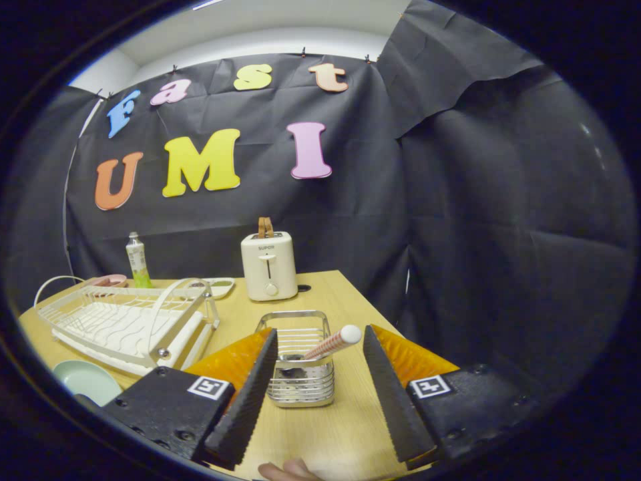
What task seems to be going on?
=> The gripper seems to be picking up or placing a pink-handled utensil at a wire basket.
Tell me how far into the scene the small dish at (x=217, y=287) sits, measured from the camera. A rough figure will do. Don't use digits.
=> fifty-six centimetres
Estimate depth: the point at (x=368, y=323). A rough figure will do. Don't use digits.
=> thirty-six centimetres
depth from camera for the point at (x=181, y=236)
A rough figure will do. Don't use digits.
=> seventy-one centimetres
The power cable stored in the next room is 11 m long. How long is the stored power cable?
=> The stored power cable is 11 m long.
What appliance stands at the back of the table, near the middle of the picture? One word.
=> Toaster
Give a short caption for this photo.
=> A gripper reaches over a wooden table with kitchen items, in front of a black backdrop with colorful letters.
